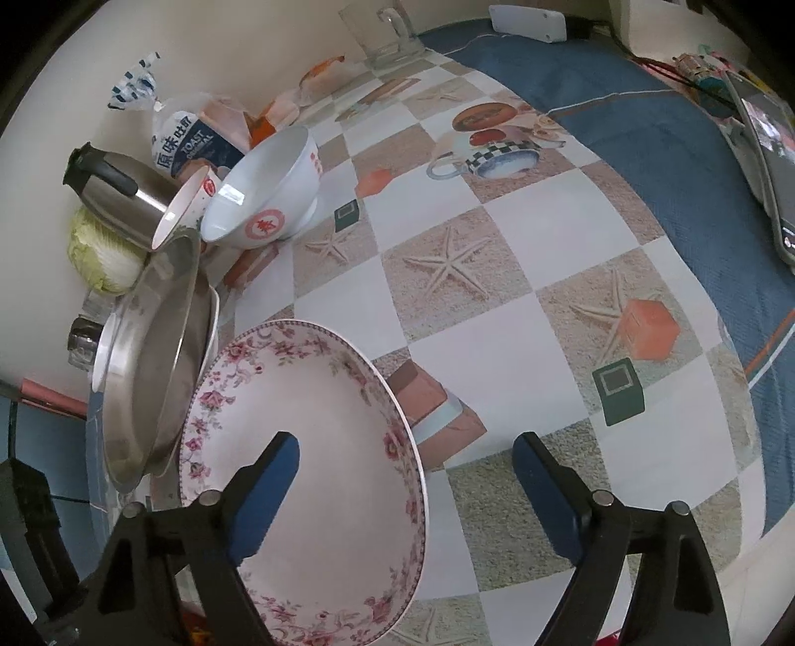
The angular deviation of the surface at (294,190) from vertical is 18 deg.
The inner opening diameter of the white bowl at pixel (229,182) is 10.9cm.
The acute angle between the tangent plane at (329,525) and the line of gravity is 89 deg.
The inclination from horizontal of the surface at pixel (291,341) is 54 deg.
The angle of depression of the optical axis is 57 deg.
